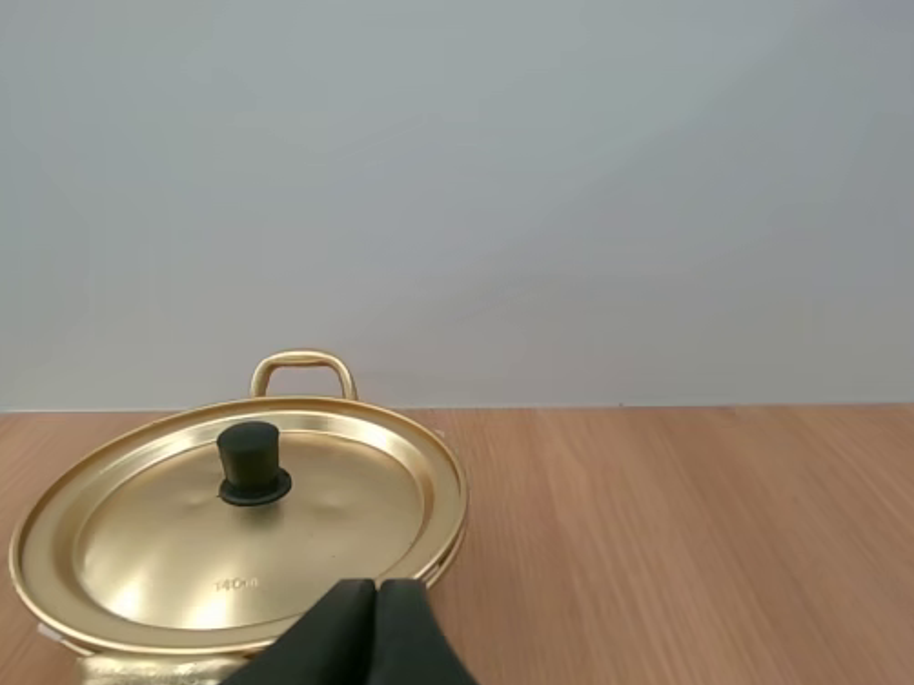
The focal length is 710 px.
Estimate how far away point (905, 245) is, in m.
0.45
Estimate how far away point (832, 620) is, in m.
0.32
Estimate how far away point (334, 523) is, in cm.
25.8
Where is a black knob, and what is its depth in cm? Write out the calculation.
Position in the image: (250, 465)
Endpoints: (252, 421), (255, 505)
Apparent span = √((255 − 252)² + (505 − 421)²) = 84 px
Real span ≈ 3.1 cm
Distance = focal length × real span ÷ apparent span = 710 × 3.1 ÷ 84 = 26.2 cm
